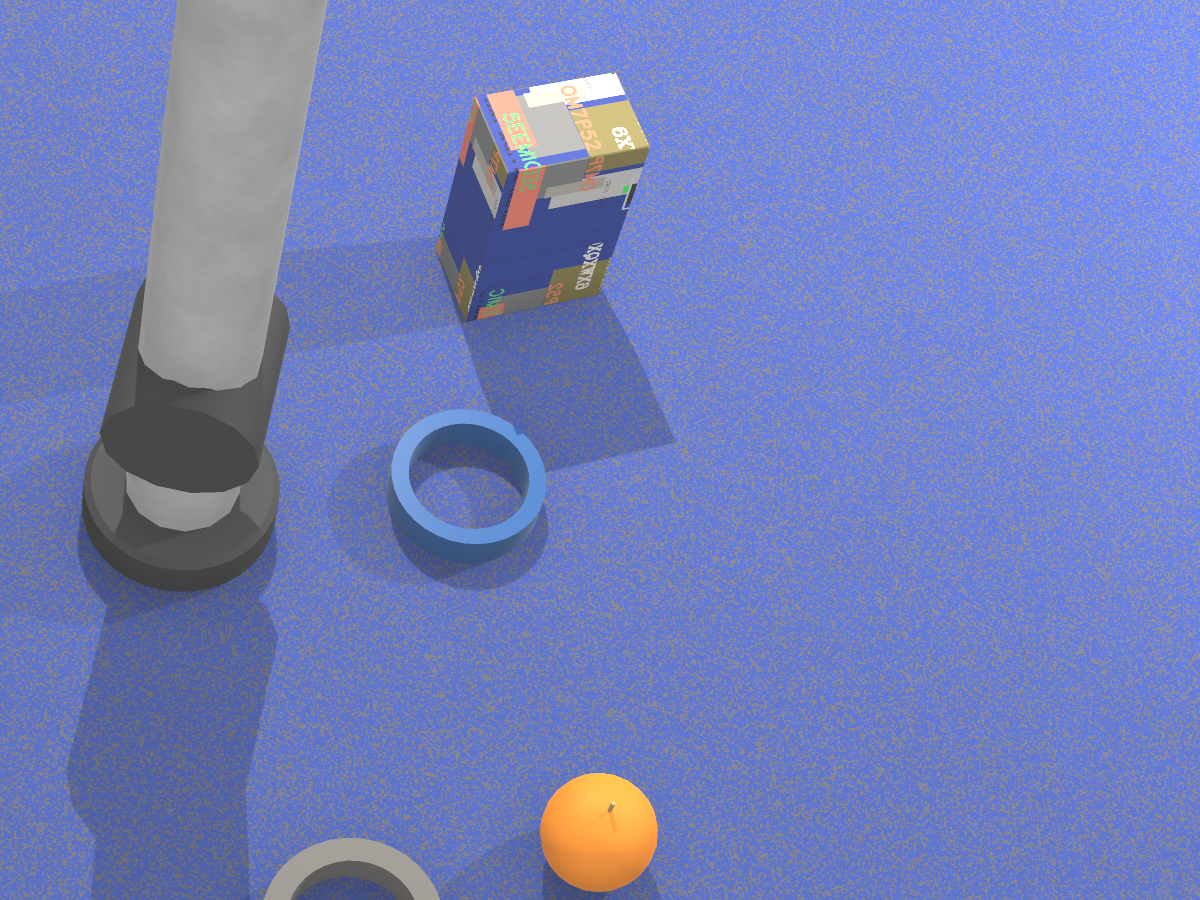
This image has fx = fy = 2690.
Operator: What's the minimum gripper opening that fits around the roll of tape at (486, 438)?
Robot: 10 cm
Operator: Distance of the box at (540, 194) relative to the roll of tape at (486, 438)?
Robot: 16 cm
